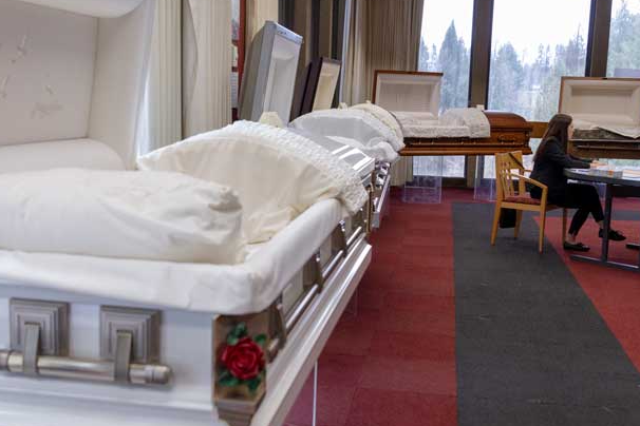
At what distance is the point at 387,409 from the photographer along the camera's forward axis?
3024 mm

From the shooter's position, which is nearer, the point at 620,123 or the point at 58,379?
the point at 58,379

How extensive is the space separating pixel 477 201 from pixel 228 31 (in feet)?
19.4

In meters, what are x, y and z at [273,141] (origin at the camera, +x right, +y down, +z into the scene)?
(-0.14, -0.22, 2.23)

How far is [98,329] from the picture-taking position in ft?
3.90

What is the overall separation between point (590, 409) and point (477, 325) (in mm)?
1213

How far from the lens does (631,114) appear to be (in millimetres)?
9109

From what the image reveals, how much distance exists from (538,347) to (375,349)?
0.87m

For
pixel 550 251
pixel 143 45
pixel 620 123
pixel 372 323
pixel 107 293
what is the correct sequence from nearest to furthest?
pixel 107 293 < pixel 143 45 < pixel 372 323 < pixel 550 251 < pixel 620 123

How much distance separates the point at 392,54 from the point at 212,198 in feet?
29.8

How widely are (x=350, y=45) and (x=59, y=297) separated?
8.10 meters

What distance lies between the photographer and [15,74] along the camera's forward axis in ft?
5.88

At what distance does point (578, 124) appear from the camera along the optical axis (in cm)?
858

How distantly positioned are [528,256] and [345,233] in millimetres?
4110

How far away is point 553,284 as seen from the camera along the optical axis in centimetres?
529

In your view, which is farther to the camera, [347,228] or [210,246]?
[347,228]

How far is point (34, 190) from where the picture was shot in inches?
50.0

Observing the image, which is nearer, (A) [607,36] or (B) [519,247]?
(B) [519,247]

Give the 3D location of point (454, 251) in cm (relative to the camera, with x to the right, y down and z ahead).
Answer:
(116, 33, 633)

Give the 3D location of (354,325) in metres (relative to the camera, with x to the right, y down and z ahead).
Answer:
(0.20, 0.64, 4.21)

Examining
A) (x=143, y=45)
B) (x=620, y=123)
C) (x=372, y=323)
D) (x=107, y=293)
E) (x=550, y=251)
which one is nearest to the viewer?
(x=107, y=293)

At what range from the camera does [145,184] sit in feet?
4.31

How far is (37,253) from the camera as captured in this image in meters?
1.21
